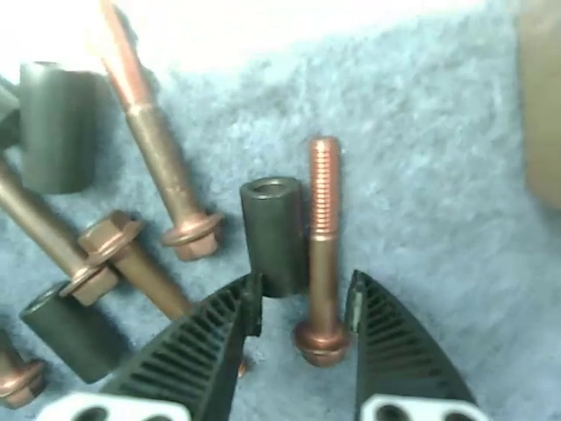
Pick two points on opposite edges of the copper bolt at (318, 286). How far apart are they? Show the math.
Real size: about 7.3 cm
Endpoints: (312, 140), (322, 365)
Size in the image = sqrt((322 - 312)^2 + (365 - 140)^2) = 225 px
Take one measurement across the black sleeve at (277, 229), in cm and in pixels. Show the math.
Real size: about 3.7 cm
Endpoints: (270, 176), (287, 295)
Size in the image = sqrt((287 - 270)^2 + (295 - 176)^2) = 120 px
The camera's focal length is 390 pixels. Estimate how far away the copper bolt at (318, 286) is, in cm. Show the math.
Depth = focal length * real size / size in the image = 390 * 7.3 / 225 = 12.7 cm
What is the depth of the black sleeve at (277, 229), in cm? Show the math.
Depth = focal length * real size / size in the image = 390 * 3.7 / 120 = 12.0 cm
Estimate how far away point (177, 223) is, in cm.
11.5
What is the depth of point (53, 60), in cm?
11.1
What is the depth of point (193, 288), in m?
0.137
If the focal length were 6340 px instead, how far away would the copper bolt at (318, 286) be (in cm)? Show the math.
Depth = focal length * real size / size in the image = 6340 * 7.3 / 225 = 205.7 cm
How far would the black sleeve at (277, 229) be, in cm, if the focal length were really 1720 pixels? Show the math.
Depth = focal length * real size / size in the image = 1720 * 3.7 / 120 = 53.0 cm
